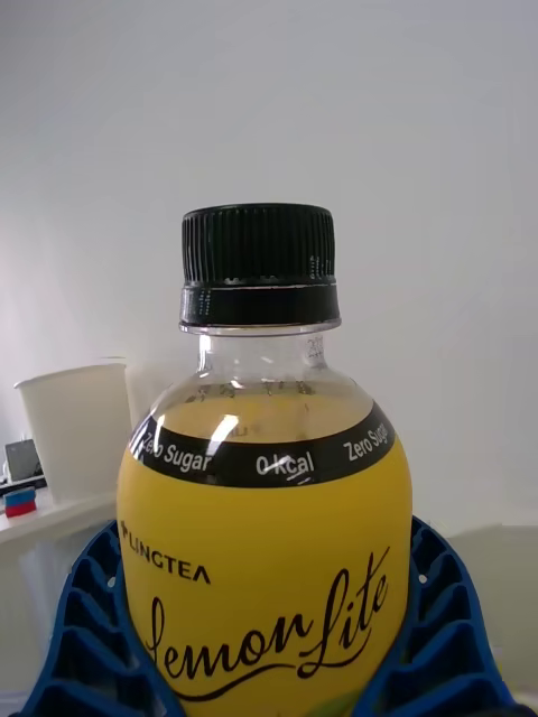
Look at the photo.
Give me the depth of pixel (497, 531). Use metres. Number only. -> 0.382
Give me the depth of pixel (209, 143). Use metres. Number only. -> 0.627
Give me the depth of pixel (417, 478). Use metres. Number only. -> 0.449
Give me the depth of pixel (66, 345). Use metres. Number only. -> 1.103
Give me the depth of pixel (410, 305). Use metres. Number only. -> 0.428
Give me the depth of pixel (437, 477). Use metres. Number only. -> 0.432
